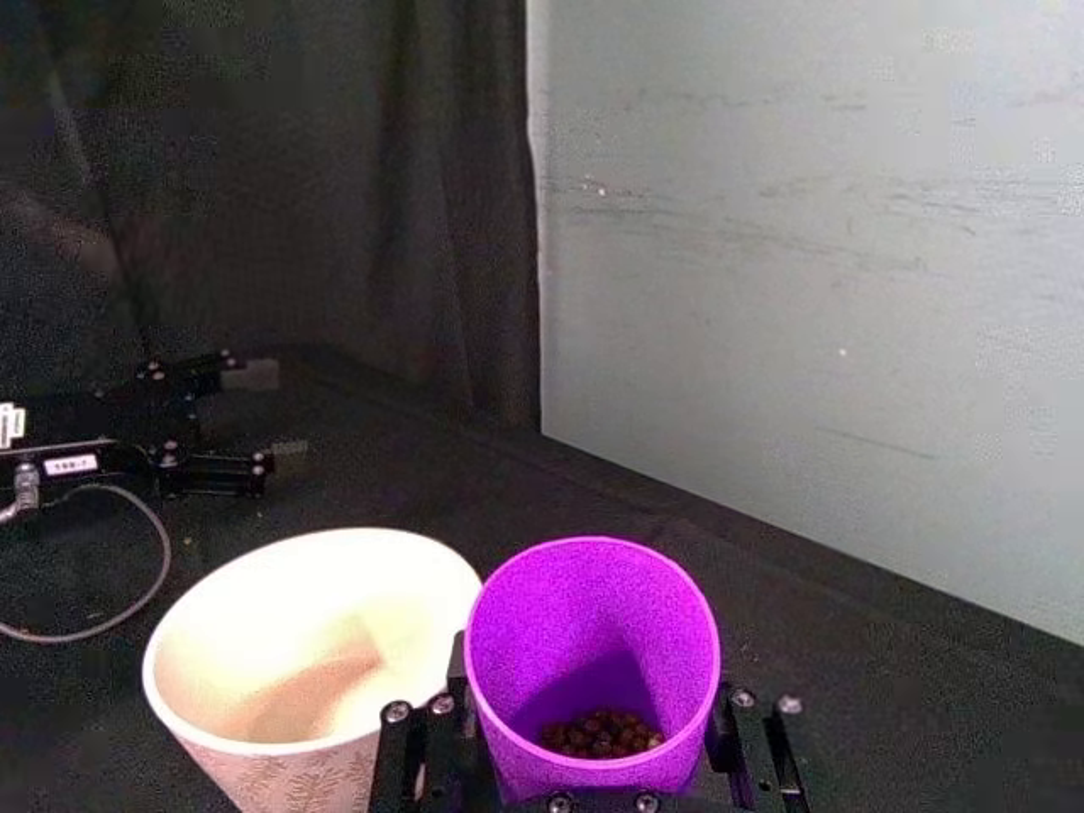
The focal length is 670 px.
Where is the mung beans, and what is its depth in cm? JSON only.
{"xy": [595, 734], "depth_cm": 16.6}
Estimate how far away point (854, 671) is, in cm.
35.1
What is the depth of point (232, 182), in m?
0.773
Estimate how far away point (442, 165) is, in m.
0.856
